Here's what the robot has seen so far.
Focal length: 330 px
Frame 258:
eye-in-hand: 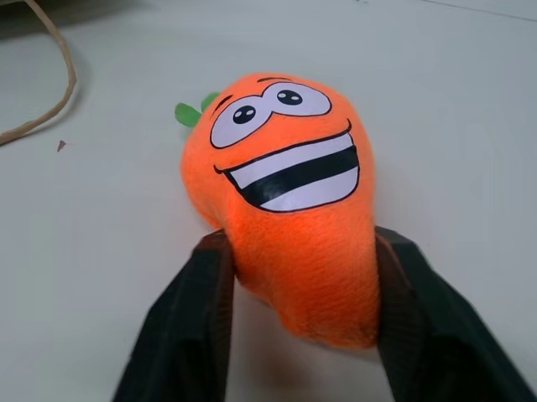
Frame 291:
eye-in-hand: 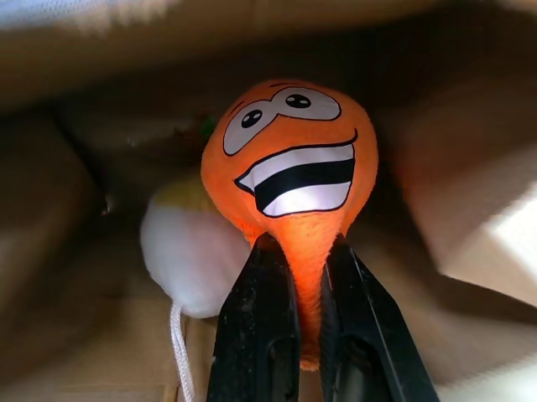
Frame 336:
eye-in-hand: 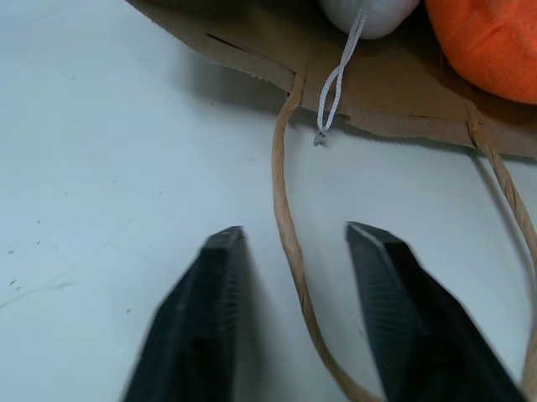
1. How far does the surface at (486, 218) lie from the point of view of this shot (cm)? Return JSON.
{"value_cm": 12.5}
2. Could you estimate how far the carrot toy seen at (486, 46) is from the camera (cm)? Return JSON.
{"value_cm": 11.5}
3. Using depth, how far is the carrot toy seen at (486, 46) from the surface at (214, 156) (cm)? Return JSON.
{"value_cm": 10.3}
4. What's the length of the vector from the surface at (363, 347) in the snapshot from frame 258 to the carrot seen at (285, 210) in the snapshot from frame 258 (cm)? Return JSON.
{"value_cm": 4.0}
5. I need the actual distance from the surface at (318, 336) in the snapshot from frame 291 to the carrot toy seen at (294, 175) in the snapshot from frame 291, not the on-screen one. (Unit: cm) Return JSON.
{"value_cm": 3.7}
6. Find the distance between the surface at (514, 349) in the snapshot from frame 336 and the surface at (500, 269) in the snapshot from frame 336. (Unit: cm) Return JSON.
{"value_cm": 2.6}
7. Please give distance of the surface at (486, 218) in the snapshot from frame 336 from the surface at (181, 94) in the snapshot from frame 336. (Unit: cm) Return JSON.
{"value_cm": 12.8}
